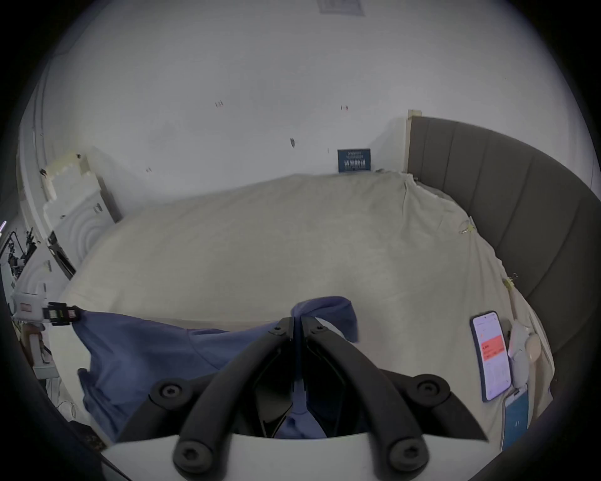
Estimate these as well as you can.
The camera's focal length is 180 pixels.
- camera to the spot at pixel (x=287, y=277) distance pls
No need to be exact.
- 34 centimetres.
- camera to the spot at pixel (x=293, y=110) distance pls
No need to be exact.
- 70 centimetres.
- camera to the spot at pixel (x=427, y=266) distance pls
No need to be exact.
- 30 centimetres.
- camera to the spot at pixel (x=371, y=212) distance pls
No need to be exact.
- 48 centimetres.
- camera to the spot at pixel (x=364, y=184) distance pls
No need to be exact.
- 66 centimetres.
